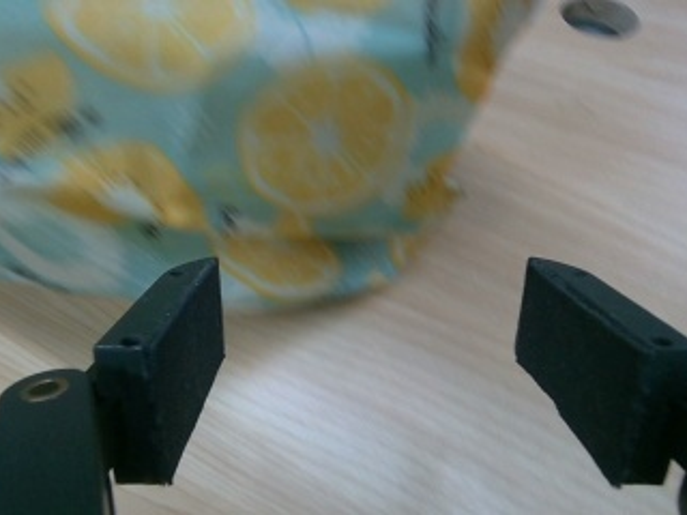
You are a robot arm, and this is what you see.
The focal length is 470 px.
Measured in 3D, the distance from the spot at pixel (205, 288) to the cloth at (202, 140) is 0.063 m.
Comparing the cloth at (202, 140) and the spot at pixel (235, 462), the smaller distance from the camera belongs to the cloth at (202, 140).
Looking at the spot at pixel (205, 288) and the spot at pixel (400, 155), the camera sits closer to the spot at pixel (205, 288).
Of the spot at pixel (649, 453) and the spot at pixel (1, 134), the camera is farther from the spot at pixel (1, 134).
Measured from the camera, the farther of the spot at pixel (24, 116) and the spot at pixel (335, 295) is the spot at pixel (335, 295).
